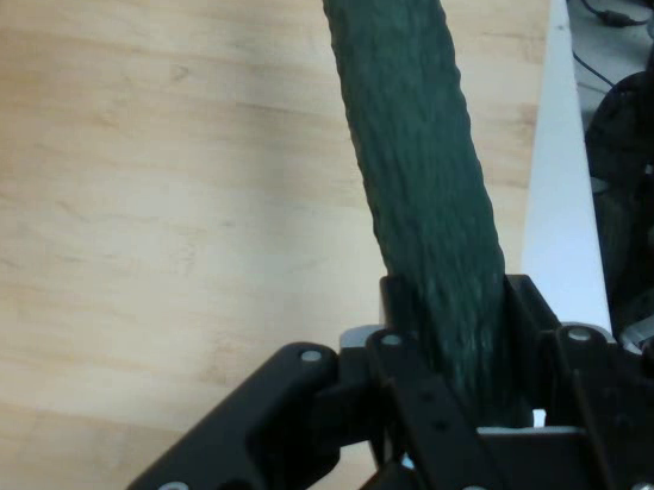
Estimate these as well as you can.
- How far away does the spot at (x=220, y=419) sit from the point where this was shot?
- about 12.3 centimetres
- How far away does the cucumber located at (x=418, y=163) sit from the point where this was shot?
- about 19.1 centimetres
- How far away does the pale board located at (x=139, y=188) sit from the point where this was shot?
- about 36.8 centimetres
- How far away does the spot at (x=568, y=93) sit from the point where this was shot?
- about 38.4 centimetres
